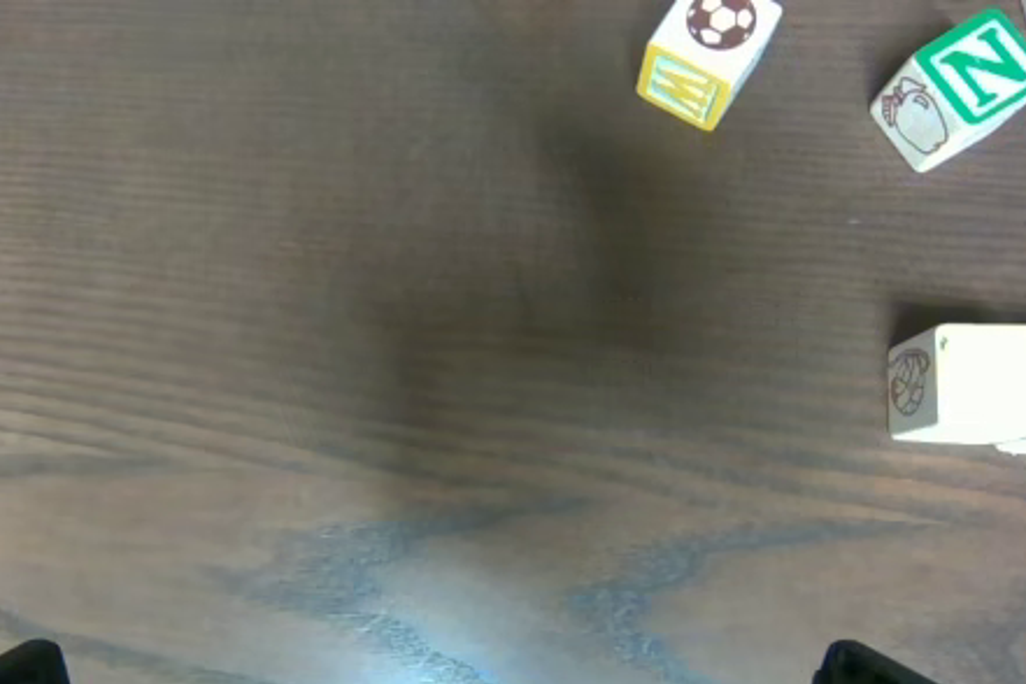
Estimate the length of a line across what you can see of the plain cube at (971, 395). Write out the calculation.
Real span ≈ 3.3 cm
Edges: (971, 324), (971, 443)
Apparent span = 443 - 324 = 119 px
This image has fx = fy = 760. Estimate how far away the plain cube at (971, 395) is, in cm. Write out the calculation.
Distance = focal length * real span / apparent span = 760 * 3.3 / 119 = 21.1 cm
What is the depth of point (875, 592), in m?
0.231
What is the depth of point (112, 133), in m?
0.284
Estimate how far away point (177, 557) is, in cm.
25.8
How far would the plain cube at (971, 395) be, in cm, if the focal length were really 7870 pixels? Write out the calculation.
Distance = focal length * real span / apparent span = 7870 * 3.3 / 119 = 218.2 cm
